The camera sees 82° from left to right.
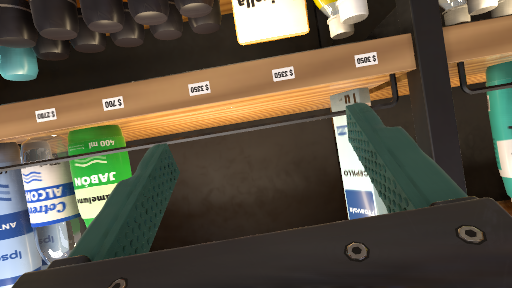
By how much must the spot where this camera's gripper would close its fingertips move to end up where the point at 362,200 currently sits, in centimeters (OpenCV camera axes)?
(14.6, 8.0, 25.2)

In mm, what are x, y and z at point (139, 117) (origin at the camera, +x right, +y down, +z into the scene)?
(-130, -29, 325)

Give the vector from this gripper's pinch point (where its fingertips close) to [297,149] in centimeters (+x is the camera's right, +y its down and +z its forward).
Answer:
(10.2, 1.5, 57.1)

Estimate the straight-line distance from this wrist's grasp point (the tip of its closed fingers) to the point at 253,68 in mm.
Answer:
168

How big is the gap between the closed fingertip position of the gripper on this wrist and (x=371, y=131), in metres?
0.058

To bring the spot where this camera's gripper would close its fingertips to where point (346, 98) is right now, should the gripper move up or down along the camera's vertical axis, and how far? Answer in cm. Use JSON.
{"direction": "up", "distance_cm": 6.1}

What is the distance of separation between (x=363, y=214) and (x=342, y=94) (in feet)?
0.555

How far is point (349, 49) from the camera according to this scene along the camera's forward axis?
29.7 centimetres

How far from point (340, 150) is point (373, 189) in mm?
70

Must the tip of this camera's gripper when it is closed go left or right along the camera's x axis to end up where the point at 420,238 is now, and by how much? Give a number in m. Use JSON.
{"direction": "right", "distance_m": 0.031}

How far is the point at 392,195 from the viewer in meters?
0.094

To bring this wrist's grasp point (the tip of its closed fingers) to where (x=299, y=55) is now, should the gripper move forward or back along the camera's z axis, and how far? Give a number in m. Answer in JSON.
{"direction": "forward", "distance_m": 0.147}

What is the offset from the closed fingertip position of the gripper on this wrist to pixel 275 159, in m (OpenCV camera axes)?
(0.048, 0.040, 0.575)

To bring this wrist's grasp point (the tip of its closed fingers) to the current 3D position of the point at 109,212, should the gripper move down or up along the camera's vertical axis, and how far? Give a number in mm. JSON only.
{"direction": "down", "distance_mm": 27}

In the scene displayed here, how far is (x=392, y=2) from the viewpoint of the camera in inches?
27.68

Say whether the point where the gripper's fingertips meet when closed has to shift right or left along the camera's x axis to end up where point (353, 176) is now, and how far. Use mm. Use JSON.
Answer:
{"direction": "right", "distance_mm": 136}

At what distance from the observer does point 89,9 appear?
335 mm

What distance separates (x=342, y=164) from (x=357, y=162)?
1.04 inches

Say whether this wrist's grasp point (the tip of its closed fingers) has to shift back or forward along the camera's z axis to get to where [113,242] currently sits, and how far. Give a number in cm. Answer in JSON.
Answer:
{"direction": "back", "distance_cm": 5.7}

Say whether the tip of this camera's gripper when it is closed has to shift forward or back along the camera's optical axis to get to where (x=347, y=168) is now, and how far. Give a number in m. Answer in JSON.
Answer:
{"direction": "forward", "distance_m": 0.265}
